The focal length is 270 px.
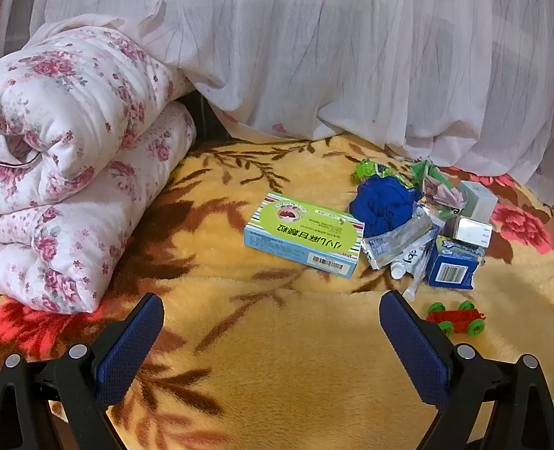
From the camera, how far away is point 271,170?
533 mm

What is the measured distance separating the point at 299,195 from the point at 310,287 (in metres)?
0.197

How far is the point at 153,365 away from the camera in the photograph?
0.194 metres

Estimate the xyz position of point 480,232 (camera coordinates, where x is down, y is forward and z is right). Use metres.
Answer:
(0.010, 0.271, 0.256)

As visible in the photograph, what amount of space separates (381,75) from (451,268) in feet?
1.443

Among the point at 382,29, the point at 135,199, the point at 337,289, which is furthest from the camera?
the point at 382,29

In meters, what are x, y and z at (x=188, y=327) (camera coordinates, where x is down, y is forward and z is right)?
(0.096, 0.233, -0.083)

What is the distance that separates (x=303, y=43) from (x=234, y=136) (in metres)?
0.277

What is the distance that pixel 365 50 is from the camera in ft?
1.601

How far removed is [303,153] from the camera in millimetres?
611

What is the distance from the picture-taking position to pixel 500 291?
27.6cm

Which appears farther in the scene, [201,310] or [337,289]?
[337,289]

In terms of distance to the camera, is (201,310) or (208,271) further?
(208,271)

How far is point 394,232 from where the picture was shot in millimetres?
313

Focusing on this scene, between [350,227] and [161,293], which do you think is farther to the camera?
[350,227]

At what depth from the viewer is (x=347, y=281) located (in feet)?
1.024

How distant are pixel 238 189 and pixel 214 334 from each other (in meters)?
0.270

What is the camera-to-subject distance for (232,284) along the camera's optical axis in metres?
0.283

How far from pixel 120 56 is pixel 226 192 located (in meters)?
0.281

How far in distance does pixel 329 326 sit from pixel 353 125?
1.684ft

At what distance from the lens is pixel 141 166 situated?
0.363 meters

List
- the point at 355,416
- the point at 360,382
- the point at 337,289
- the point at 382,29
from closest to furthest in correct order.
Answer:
the point at 355,416, the point at 360,382, the point at 337,289, the point at 382,29

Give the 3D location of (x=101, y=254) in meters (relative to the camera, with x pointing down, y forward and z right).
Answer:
(0.032, 0.245, -0.188)
